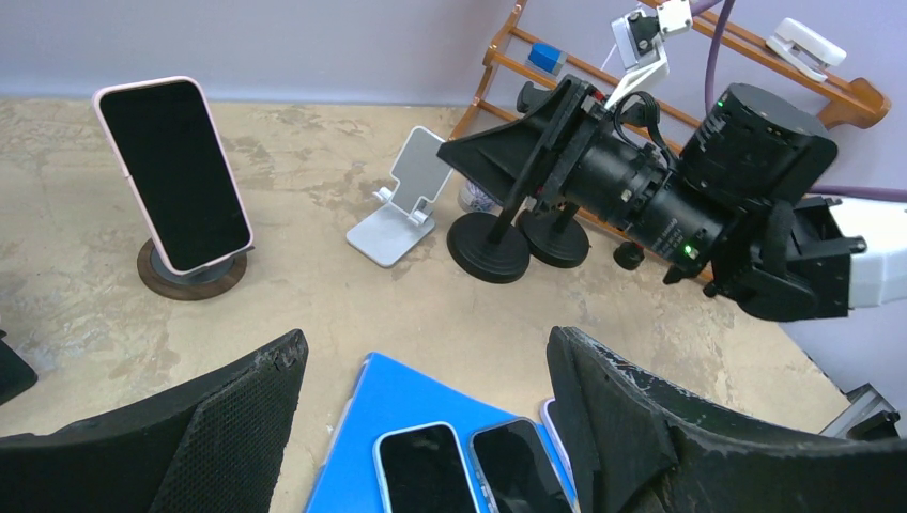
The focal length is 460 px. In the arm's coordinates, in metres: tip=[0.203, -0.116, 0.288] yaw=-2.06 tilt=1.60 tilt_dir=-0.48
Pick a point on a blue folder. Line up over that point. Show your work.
Blue folder: at (398, 400)
Going straight down, the gripper lands: below the picture
Gap right in the picture ≈ 0.038 m
Gap up in the picture ≈ 0.113 m
Picture right, in the arm's axes = (cos(yaw), sin(yaw)) = (cos(-2.06), sin(-2.06)) = (-0.470, -0.883)
Picture up, in the arm's axes = (-sin(yaw), cos(yaw)) = (0.883, -0.470)
Move = gap right × picture right + gap up × picture up = 0.038 × (-0.470, -0.883) + 0.113 × (0.883, -0.470) = (0.082, -0.087) m
Goal = tip + move = (0.203, -0.116) + (0.082, -0.087) = (0.285, -0.203) m
Length of the move = √(0.082² + (-0.087)²) = 0.120 m
Lined up already (within 0.02 m)? 0.120 ≥ 0.02, so no
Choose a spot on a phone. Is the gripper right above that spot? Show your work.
Phone: at (152, 112)
Going straight down, the gripper lands: below the picture
Gap right in the picture ≈ -0.197 m
Gap up in the picture ≈ 0.232 m
Picture right, in the arm's axes = (cos(yaw), sin(yaw)) = (cos(-2.06), sin(-2.06)) = (-0.470, -0.883)
Picture up, in the arm's axes = (-sin(yaw), cos(yaw)) = (0.883, -0.470)
Move = gap right × picture right + gap up × picture up = -0.197 × (-0.470, -0.883) + 0.232 × (0.883, -0.470) = (0.297, 0.065) m
Goal = tip + move = (0.203, -0.116) + (0.297, 0.065) = (0.500, -0.051) m
Length of the move = √(0.297² + 0.065²) = 0.304 m
Lined up (within 0.02 m)? 0.304 ≥ 0.02, so no
